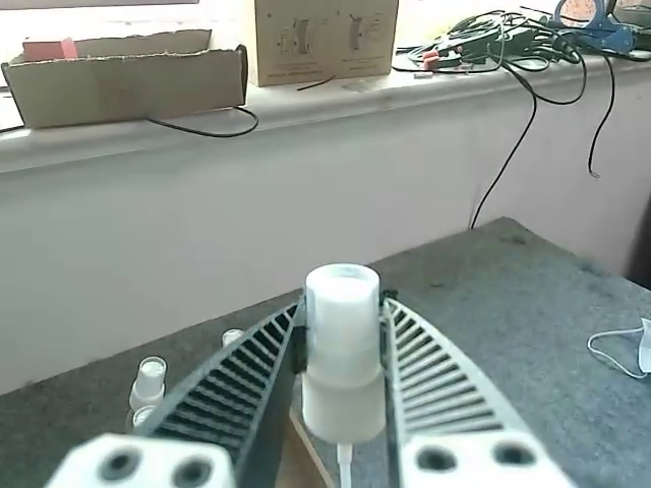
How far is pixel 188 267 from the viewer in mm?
533

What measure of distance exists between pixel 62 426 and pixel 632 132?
3.598ft

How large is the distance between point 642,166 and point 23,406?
3.990ft

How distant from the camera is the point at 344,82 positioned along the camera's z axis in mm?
566

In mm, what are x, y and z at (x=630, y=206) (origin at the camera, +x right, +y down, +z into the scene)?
(724, -85, 1091)

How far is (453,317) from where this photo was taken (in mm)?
586

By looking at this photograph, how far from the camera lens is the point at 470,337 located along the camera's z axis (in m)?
0.554

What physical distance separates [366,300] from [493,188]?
0.719 metres

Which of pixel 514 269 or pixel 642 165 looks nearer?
pixel 514 269

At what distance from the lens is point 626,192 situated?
1.048 m

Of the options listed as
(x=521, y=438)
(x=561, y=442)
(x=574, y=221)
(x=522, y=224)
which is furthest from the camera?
(x=574, y=221)

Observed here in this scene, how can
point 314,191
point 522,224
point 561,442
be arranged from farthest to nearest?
point 522,224 > point 314,191 > point 561,442

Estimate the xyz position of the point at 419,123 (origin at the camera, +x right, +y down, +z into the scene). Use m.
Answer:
(0.130, -0.163, 0.626)

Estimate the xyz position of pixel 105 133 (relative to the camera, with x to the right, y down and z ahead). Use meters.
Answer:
(-0.190, -0.095, 0.399)

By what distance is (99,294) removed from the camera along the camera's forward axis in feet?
1.605

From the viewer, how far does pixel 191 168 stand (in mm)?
483

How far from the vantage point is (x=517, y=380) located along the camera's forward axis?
0.496m

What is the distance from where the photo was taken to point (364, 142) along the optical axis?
59.0 centimetres

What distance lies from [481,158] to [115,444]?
0.730 metres

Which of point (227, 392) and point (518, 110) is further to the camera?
point (518, 110)

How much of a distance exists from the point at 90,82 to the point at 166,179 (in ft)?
0.418

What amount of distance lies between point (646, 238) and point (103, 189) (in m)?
1.331

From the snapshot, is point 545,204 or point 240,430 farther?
point 545,204
